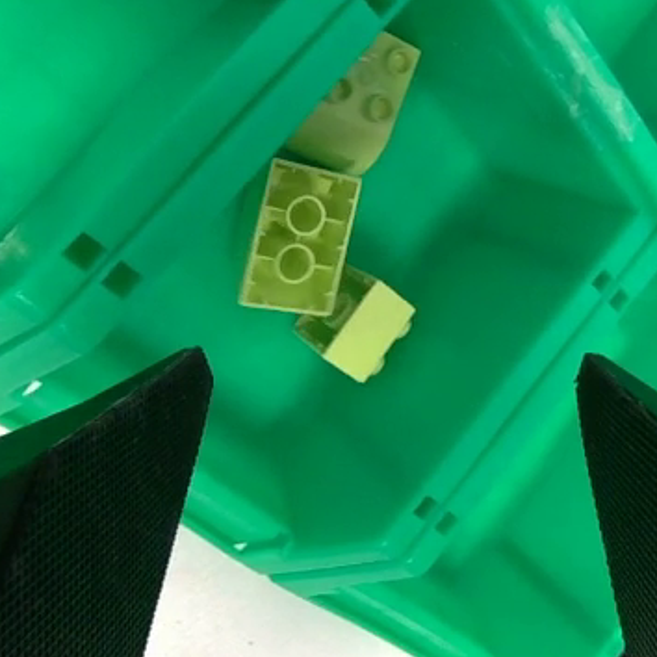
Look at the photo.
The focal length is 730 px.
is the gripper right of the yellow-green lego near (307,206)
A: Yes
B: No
A
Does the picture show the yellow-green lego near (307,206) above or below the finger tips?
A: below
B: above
B
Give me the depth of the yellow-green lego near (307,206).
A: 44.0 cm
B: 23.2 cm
B
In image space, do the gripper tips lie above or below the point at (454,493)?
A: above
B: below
A
